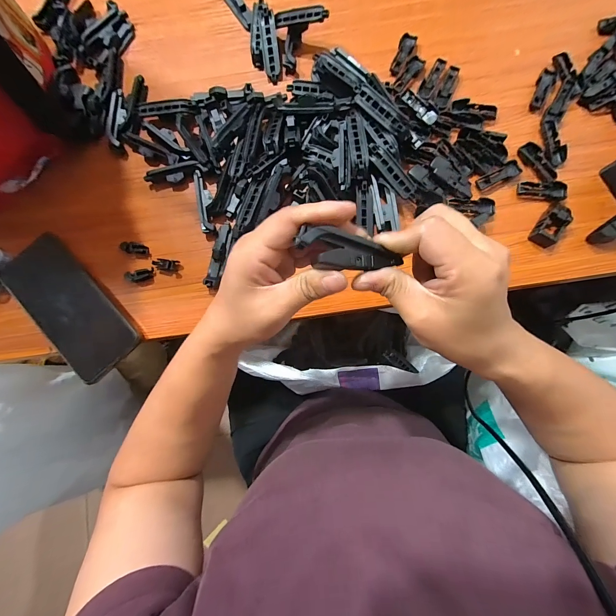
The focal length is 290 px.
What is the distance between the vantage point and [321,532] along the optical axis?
0.606 ft

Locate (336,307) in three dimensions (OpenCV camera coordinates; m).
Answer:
(0.031, -0.001, 0.318)

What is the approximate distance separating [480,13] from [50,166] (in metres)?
0.55

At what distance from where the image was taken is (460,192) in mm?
314

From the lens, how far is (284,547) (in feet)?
0.58

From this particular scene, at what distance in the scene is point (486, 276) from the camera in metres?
0.15

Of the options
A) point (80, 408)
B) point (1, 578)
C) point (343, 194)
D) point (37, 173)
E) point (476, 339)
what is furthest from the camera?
point (1, 578)

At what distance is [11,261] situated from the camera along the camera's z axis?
0.33m

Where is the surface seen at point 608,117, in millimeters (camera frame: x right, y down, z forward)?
(343, -217, 332)

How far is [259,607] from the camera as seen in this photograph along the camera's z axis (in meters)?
0.15

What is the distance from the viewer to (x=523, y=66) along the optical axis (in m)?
0.34

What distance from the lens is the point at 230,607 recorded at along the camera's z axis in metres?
0.15

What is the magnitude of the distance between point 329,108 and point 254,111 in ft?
0.28

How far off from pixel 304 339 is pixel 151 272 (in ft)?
0.75

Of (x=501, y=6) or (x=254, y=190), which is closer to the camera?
(x=254, y=190)

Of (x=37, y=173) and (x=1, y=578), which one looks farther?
(x=1, y=578)

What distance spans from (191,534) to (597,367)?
2.049ft

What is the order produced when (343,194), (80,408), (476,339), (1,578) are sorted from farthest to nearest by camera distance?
(1,578), (80,408), (343,194), (476,339)

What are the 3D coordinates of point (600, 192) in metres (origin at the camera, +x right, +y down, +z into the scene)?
(0.325, -0.128, 0.322)

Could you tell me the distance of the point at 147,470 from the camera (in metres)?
0.25

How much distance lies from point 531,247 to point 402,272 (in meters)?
0.23

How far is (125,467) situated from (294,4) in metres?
0.55

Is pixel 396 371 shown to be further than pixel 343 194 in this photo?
Yes
